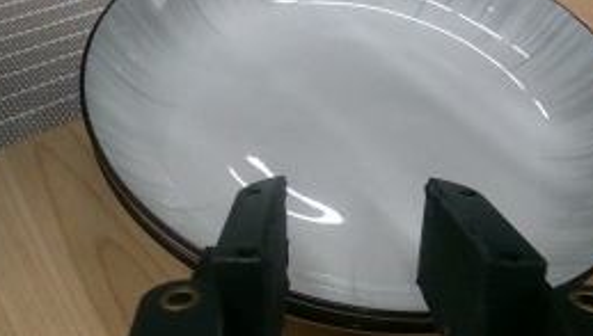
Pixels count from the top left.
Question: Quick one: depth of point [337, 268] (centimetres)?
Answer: 14.5 centimetres.

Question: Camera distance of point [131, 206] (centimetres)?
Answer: That's 12.1 centimetres.

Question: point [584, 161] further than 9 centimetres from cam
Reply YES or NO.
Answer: YES

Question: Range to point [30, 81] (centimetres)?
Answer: Approximately 20.3 centimetres.

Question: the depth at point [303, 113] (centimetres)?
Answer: Point [303, 113] sits about 18.9 centimetres away.

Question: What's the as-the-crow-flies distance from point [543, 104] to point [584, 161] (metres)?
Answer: 0.033 metres or so.

